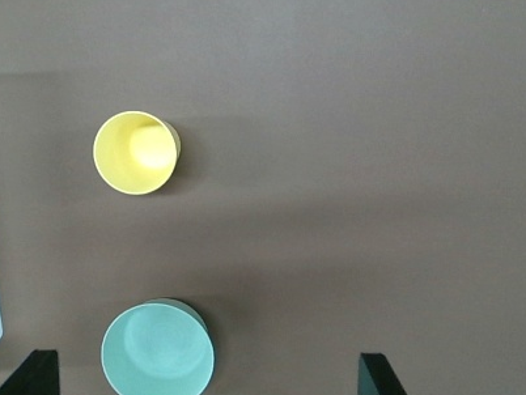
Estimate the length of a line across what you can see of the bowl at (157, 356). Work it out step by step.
True size ≈ 12.2 cm
Edge pixels: (101, 354), (213, 354)
Apparent size = 213 − 101 = 112 px
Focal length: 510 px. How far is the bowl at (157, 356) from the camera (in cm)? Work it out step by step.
Distance from the camera = focal length × true size ÷ apparent size = 510 × 12.2 ÷ 112 = 55.6 cm
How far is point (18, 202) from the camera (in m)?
0.565
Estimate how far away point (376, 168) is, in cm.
54.0
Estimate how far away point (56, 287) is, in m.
0.579
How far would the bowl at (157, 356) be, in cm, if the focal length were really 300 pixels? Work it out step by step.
Distance from the camera = focal length × true size ÷ apparent size = 300 × 12.2 ÷ 112 = 32.7 cm
